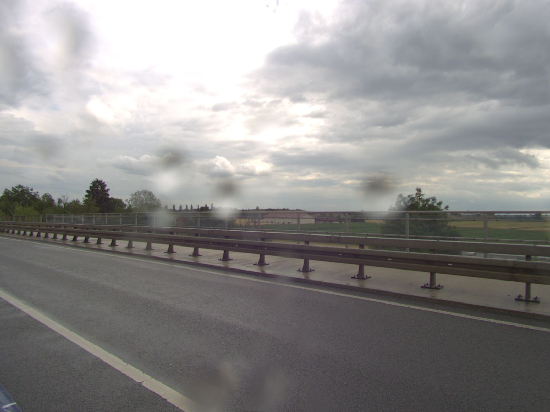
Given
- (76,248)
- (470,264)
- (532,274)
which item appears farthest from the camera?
(76,248)

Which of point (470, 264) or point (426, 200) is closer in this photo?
point (470, 264)

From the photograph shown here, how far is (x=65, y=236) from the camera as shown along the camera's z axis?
16.9 metres

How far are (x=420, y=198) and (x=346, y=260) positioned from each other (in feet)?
113

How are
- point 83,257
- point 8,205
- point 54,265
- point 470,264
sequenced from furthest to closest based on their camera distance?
point 8,205, point 83,257, point 54,265, point 470,264

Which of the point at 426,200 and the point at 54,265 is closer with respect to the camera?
the point at 54,265

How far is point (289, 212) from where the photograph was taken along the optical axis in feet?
39.6

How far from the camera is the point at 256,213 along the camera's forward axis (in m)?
13.0

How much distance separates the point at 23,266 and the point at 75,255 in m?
2.32

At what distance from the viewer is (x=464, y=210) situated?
8.83m

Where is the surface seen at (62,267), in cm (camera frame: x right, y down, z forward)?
(-578, 162, 899)

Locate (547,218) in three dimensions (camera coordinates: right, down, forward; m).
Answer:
(5.91, 0.27, 7.85)

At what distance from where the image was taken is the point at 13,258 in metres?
11.0

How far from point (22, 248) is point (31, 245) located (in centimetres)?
170

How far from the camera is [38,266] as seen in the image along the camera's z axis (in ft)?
29.9

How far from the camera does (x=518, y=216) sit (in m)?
8.21

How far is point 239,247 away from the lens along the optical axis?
28.8 feet

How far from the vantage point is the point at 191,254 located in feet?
35.6

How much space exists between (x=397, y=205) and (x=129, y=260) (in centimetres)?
2975

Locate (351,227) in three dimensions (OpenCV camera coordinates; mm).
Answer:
(2328, 642, 10718)

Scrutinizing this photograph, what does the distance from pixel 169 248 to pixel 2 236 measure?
1830cm

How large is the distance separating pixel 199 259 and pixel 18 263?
5533 mm

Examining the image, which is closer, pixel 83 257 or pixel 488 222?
pixel 488 222
